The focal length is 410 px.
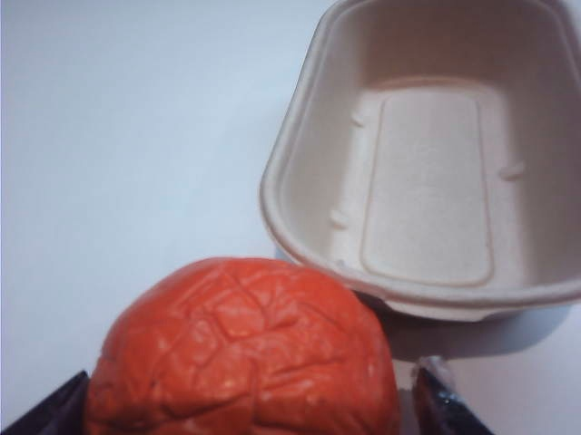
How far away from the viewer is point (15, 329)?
0.562ft

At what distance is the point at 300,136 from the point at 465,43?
126 mm

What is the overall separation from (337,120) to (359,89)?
0.043 m

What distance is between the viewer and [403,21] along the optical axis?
0.224 metres

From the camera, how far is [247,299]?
8.5 centimetres

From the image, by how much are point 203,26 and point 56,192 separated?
0.183 metres

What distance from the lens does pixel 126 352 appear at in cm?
8.2

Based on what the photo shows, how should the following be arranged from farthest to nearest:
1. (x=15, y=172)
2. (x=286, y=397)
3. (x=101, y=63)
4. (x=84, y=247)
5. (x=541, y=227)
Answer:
(x=101, y=63), (x=15, y=172), (x=84, y=247), (x=541, y=227), (x=286, y=397)

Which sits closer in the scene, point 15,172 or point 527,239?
point 527,239

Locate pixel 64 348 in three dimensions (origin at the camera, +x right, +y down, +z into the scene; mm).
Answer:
(-91, 52, 162)

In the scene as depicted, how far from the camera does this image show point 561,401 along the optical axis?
0.127m

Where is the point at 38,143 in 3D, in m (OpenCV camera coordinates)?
(-0.159, -0.045, 0.256)

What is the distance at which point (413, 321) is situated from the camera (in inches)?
5.93

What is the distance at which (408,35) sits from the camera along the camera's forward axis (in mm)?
228

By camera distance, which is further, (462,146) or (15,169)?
(15,169)

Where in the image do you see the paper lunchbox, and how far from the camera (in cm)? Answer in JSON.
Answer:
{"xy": [435, 164], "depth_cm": 19.6}

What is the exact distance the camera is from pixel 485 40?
0.709 feet

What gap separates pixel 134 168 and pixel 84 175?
0.028 m
